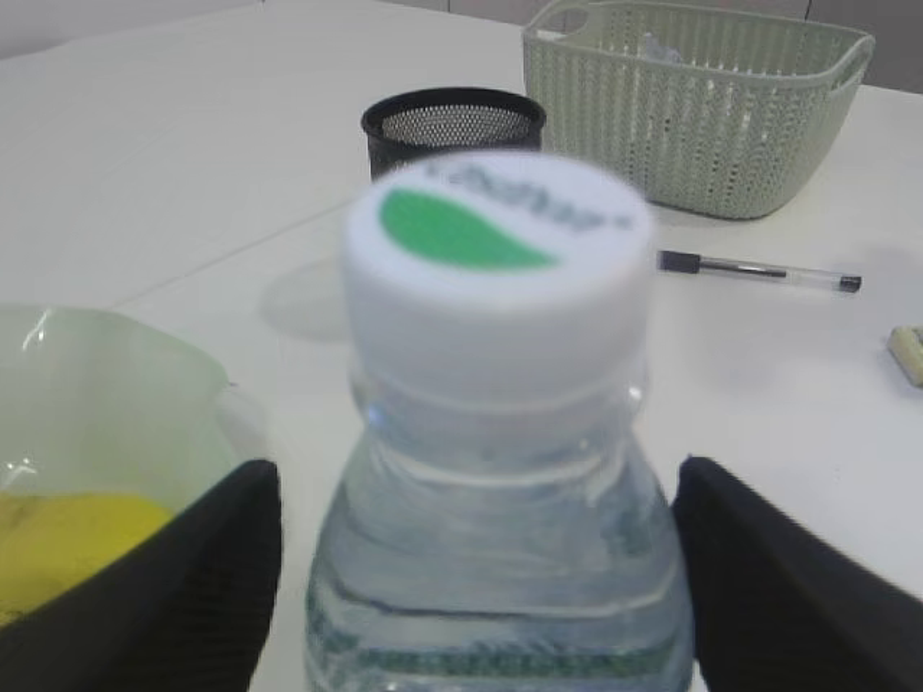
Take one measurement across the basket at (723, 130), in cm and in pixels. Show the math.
Actual size ≈ 20.3 cm
Opposite edges: (526, 84), (839, 130)
Apparent size = √((839 − 526)² + (130 − 84)²) = 316 px
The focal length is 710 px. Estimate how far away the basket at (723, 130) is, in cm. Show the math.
Distance from the camera = focal length × actual size / apparent size = 710 × 20.3 / 316 = 45.6 cm
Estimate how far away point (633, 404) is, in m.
0.310
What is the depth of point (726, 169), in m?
0.431
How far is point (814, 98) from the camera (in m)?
0.399
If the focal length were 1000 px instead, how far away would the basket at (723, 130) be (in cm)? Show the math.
Distance from the camera = focal length × actual size / apparent size = 1000 × 20.3 / 316 = 64.2 cm
